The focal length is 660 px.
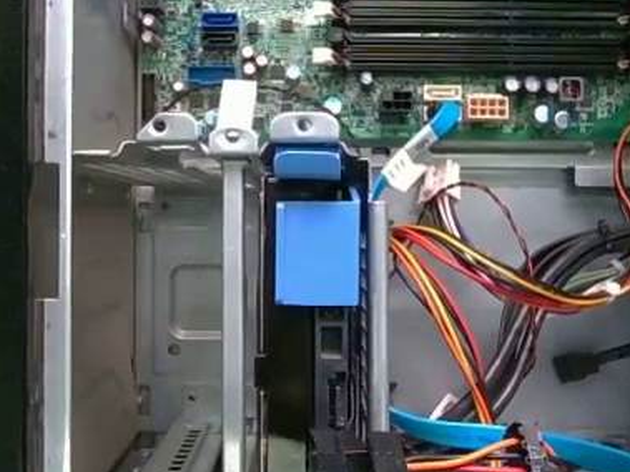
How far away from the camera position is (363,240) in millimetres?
174

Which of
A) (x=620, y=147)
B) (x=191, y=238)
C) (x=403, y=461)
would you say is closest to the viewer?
(x=403, y=461)

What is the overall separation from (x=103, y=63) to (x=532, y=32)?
0.19m

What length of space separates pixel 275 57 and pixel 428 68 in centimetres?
7.1

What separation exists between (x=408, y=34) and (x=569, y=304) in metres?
0.14

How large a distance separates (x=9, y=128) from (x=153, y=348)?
189 mm

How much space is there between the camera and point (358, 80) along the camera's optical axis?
30.3 cm

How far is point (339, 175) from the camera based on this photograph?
0.536 ft

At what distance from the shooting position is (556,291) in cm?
24.6

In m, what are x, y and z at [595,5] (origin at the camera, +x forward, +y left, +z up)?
(0.299, -0.130, 0.107)

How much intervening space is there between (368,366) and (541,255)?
0.13 metres

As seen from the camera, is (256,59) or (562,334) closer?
(256,59)

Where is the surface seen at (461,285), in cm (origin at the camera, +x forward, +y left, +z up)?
(31.8, -7.0, -2.3)

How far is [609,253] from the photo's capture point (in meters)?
0.27

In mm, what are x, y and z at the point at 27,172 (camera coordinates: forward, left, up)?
(150, 66, 15)

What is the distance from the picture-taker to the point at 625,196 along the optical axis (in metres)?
0.29

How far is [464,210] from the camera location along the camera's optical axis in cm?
31.6

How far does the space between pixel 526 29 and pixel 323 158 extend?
0.19 metres

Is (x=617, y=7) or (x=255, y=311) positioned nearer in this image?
(x=255, y=311)

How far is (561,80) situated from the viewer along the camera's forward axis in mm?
299

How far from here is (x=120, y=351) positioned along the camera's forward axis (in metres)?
0.28

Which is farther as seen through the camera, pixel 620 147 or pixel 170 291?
pixel 170 291

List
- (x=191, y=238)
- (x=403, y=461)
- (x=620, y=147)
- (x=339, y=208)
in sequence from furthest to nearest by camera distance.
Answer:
(x=191, y=238) → (x=620, y=147) → (x=339, y=208) → (x=403, y=461)
